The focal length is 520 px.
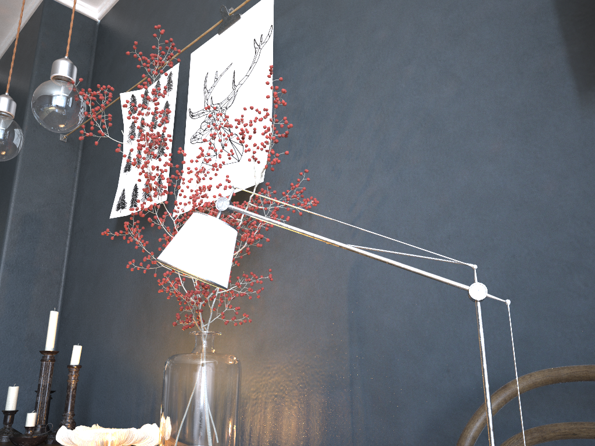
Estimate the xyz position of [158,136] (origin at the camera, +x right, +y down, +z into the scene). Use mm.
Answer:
(-321, -218, 1190)

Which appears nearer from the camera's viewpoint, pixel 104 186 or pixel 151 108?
pixel 151 108

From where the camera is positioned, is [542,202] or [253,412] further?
[253,412]

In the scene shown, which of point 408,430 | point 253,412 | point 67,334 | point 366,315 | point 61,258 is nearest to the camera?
point 408,430

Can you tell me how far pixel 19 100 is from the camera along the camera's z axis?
2.78 meters

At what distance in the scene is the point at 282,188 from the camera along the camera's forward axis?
1.52 meters

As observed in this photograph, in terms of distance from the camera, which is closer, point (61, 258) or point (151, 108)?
point (151, 108)

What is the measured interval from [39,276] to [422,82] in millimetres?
2097

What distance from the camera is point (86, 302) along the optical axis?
235 cm

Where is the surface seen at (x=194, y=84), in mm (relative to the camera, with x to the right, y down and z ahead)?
(-365, -523, 1834)

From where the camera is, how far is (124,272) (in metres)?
2.13

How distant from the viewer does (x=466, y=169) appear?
1.09 m

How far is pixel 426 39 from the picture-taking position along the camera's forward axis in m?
1.24

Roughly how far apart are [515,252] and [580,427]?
35 cm

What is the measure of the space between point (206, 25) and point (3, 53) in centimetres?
200

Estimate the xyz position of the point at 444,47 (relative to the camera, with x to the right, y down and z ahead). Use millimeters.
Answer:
(343, -429, 1201)

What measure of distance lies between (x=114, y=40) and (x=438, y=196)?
232 centimetres

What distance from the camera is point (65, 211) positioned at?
8.75 feet

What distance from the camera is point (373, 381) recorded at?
1153mm

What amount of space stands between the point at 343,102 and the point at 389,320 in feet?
2.01

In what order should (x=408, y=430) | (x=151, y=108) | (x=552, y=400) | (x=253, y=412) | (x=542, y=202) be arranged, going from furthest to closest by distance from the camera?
(x=151, y=108) → (x=253, y=412) → (x=408, y=430) → (x=542, y=202) → (x=552, y=400)

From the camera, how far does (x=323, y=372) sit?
4.14 feet

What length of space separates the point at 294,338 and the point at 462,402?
1.61 feet
